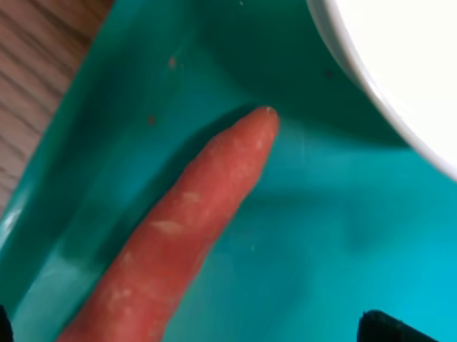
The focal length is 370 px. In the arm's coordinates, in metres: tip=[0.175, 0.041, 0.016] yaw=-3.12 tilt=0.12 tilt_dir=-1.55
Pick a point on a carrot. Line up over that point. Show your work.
Carrot: pixel (172, 228)
Going straight down, the gripper lands at: (181, 311)
Offset right in the image: about -0.002 m
Offset up in the image: about 0.024 m
Image right, in the arm's axes = (cos(yaw), sin(yaw)) = (cos(-3.12), sin(-3.12)) = (-1.000, -0.022)
Image up, in the arm's axes = (-sin(yaw), cos(yaw)) = (0.022, -1.000)
Move = offset right * image right + offset up * image up = -0.002 * (-1.000, -0.022) + 0.024 * (0.022, -1.000) = (0.003, -0.024) m
New position = tip + move = (0.175, 0.041) + (0.003, -0.024) = (0.178, 0.017) m
Length of the move = sqrt(0.003^2 + (-0.024)^2) = 0.024 m
Lined up to begin with (within 0.02 m)? 0.024 >= 0.02, so no
